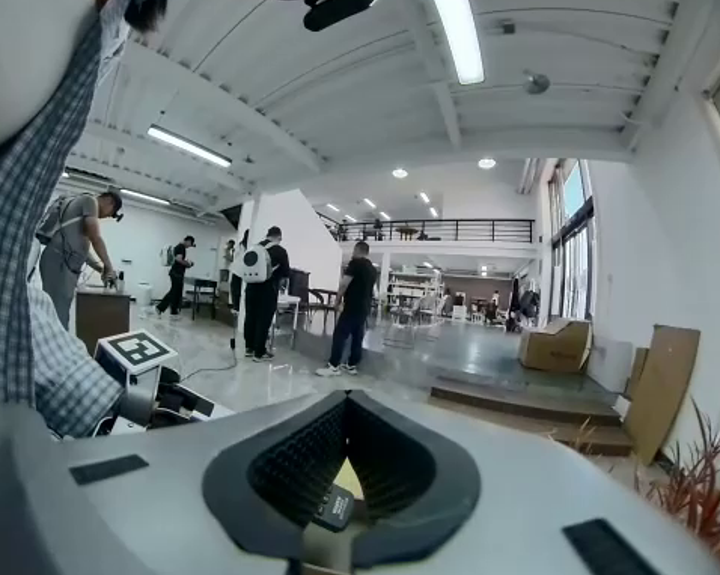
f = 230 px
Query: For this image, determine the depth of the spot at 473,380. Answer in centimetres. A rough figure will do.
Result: 216 cm.
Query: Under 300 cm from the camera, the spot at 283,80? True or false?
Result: True.
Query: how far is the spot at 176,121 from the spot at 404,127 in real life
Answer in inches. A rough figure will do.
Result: 101 in.
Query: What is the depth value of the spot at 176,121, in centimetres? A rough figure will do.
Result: 179 cm.
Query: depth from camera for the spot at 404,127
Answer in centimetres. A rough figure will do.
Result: 212 cm.
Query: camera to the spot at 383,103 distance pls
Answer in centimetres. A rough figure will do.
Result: 180 cm.
